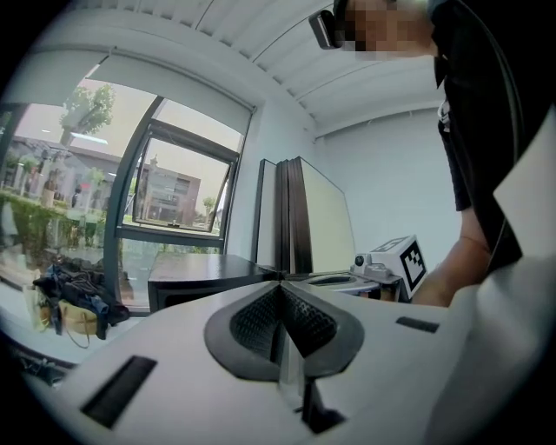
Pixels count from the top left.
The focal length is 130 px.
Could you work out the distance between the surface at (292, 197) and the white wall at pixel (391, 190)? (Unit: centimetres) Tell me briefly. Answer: The distance from the surface at (292, 197) to the white wall at pixel (391, 190) is 112.9cm.
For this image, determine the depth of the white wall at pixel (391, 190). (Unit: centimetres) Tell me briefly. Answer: The white wall at pixel (391, 190) has a depth from the camera of 112.0cm.
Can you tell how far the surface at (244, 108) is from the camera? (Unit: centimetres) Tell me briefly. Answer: From the viewpoint of this photo, the surface at (244, 108) is 119.0cm away.
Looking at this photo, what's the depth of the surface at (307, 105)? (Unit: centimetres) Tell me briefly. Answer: The surface at (307, 105) has a depth from the camera of 141.6cm.
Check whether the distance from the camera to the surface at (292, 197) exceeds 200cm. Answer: nope
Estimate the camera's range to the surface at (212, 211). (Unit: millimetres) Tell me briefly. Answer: In camera coordinates, the surface at (212, 211) has a depth of 1192mm.
